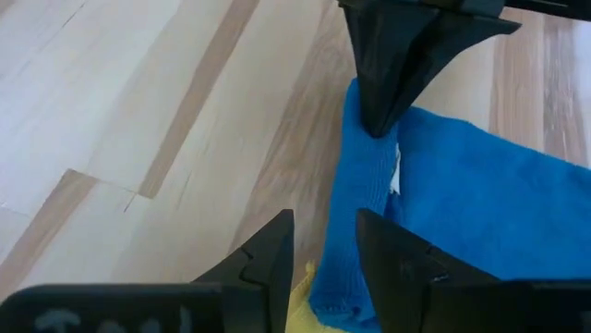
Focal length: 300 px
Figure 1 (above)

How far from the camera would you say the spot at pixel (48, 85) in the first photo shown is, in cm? Roughly 15.6 cm.
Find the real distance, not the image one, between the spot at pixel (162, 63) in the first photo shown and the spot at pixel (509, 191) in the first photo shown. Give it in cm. Roughly 22.5 cm.
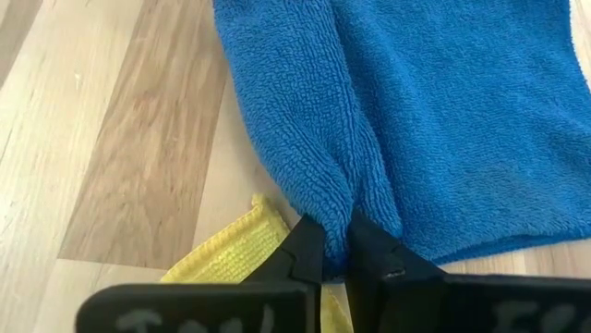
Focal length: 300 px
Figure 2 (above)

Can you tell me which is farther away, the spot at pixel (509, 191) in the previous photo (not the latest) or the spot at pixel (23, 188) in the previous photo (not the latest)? The spot at pixel (509, 191) in the previous photo (not the latest).
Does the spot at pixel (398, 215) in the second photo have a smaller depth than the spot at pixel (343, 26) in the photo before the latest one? Yes.
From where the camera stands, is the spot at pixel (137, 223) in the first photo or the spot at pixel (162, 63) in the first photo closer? The spot at pixel (137, 223) in the first photo.
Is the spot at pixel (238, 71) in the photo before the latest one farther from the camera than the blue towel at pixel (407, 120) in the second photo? Yes.
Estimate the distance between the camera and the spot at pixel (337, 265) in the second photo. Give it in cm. Roughly 8.9 cm.
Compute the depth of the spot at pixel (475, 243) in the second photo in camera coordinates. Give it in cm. Roughly 10.9 cm.
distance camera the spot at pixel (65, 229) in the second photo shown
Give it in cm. Roughly 10.2 cm.
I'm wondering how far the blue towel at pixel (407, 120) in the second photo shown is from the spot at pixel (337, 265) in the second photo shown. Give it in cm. Roughly 6.5 cm.
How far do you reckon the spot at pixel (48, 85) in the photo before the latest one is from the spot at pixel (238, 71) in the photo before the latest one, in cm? Roughly 10.0 cm.
